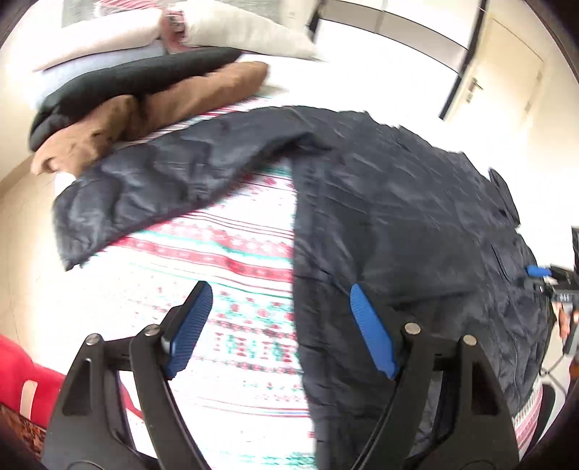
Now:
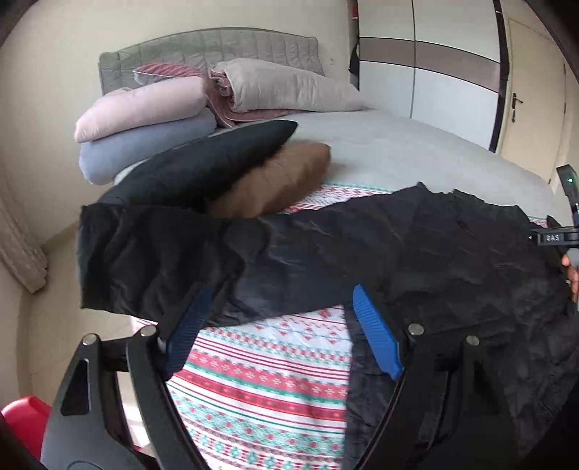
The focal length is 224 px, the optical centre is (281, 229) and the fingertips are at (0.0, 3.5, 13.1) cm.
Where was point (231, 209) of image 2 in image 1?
[166, 100]
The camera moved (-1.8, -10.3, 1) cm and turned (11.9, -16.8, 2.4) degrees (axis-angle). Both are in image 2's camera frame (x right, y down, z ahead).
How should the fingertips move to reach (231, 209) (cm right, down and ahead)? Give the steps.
In image 1: (166, 100)
Lens distortion: too large to triangulate
Depth ≈ 34.8 cm
Right of the camera ≈ -7.9 cm
Down from the camera ≈ -3.2 cm
Offset = (right, down, depth) − fingertips = (-7.9, -3.2, 34.8) − (0.0, 3.5, 13.1) = (-7.9, -6.7, 21.7) cm
Between the fingers? no
